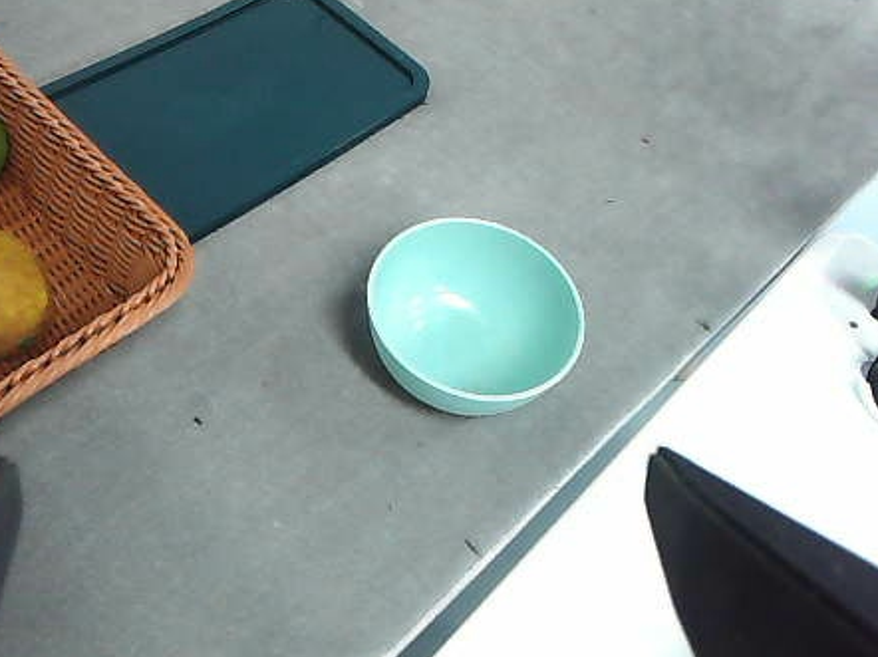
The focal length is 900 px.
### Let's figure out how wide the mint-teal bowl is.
Just about 11.9cm.

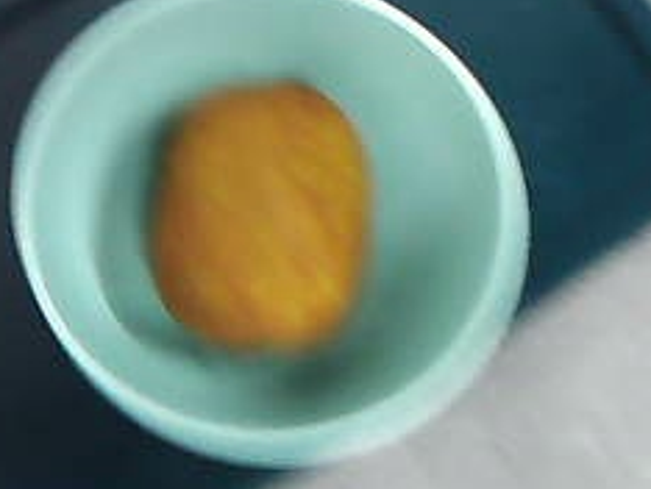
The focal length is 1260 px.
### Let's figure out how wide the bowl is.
Just about 12.9cm.

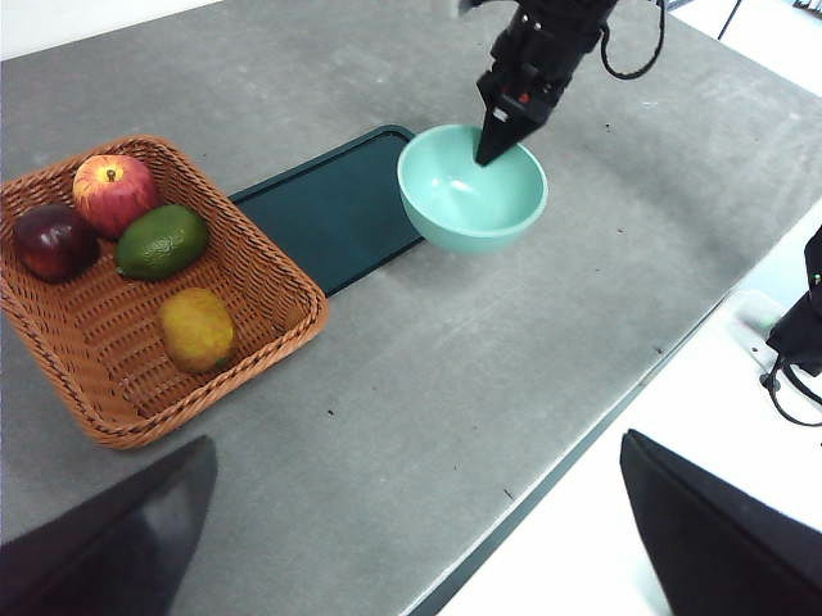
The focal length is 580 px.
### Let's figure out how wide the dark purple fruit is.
Just about 5.9cm.

